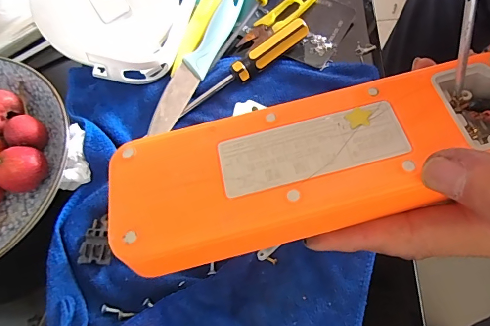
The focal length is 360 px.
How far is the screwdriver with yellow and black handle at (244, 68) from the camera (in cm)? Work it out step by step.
Edges: (180, 117), (306, 23)
Real size ≈ 13.3 cm
Size in the image = √((306 - 180)² + (117 - 23)²) = 157 px
Depth = focal length · real size / size in the image = 360 · 13.3 / 157 = 30.5 cm
